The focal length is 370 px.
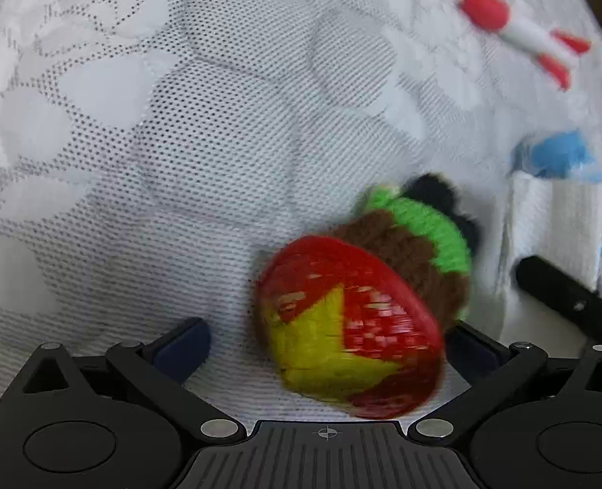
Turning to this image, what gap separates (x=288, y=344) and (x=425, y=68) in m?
0.19

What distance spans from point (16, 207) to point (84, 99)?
0.05 meters

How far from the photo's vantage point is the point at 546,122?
27.1 cm

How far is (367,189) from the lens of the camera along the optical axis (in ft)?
0.58

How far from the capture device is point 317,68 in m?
0.17

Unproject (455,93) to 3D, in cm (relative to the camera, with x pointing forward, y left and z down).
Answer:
(21.6, -10.2, -10.1)

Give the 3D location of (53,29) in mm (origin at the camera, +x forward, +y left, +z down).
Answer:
(118, 117, -97)

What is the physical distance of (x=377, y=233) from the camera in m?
0.14

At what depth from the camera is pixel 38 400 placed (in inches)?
2.39

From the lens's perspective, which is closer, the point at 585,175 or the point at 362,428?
the point at 362,428

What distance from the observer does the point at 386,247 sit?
0.444 feet

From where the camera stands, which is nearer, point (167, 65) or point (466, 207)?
point (167, 65)

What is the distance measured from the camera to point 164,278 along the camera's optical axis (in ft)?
0.45

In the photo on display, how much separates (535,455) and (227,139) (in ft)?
0.50

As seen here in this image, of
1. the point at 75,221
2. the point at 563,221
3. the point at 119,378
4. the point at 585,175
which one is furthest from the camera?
the point at 585,175

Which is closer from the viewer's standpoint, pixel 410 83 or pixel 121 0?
pixel 121 0

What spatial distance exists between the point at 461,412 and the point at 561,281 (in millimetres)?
109

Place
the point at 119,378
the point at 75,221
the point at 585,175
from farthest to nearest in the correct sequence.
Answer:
the point at 585,175
the point at 75,221
the point at 119,378

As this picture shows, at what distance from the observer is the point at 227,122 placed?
0.15 metres

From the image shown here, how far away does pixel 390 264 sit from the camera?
0.428ft

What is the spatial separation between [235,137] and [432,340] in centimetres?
11.4

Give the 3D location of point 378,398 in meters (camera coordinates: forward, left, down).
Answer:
(0.115, -0.025, 0.052)

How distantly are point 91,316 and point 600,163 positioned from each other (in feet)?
1.63
